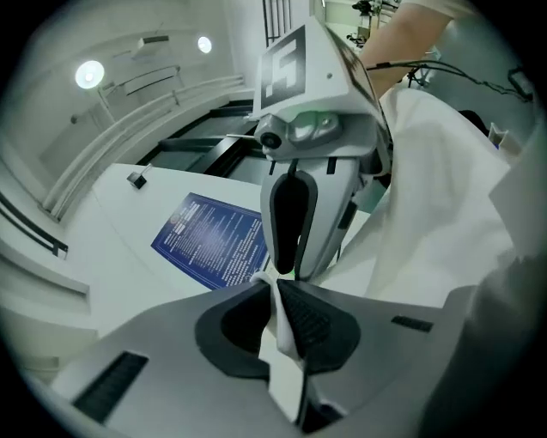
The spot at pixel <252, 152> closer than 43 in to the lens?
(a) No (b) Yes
(a)
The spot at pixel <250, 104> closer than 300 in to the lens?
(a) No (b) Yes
(b)
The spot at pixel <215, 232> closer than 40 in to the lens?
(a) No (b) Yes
(b)
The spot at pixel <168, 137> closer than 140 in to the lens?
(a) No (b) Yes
(b)
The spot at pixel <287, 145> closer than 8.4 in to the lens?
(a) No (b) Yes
(b)
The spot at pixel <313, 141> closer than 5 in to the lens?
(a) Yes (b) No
(a)
